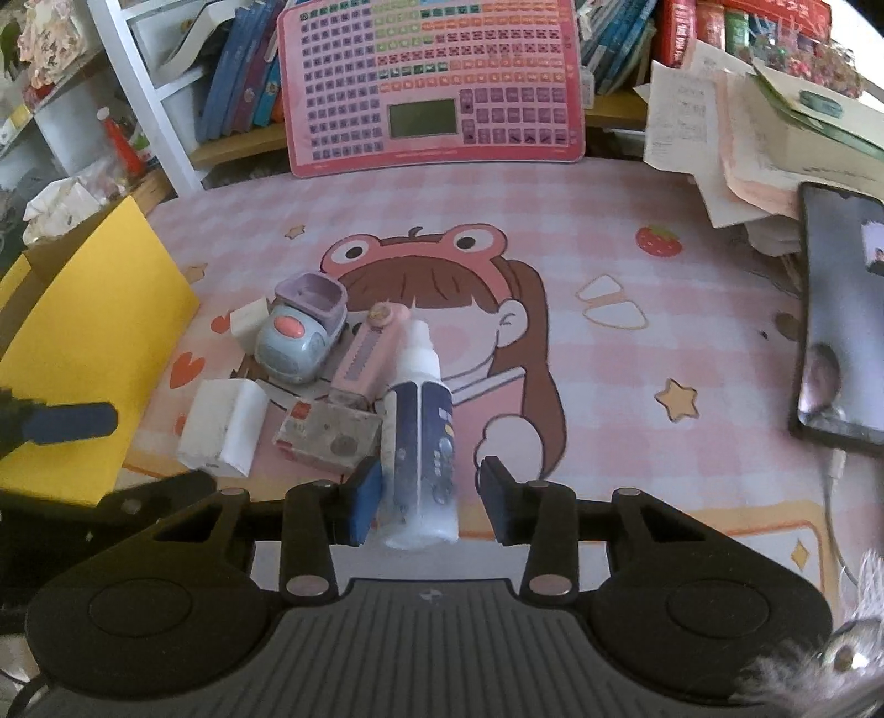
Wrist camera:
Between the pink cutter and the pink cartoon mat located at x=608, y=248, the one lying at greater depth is the pink cartoon mat.
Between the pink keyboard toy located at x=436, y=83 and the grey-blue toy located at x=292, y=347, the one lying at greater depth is the pink keyboard toy.
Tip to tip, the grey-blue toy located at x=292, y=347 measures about 6.5 centimetres.
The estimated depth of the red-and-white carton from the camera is 19.8 centimetres.
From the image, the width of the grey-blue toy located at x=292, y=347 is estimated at 4.1 centimetres.
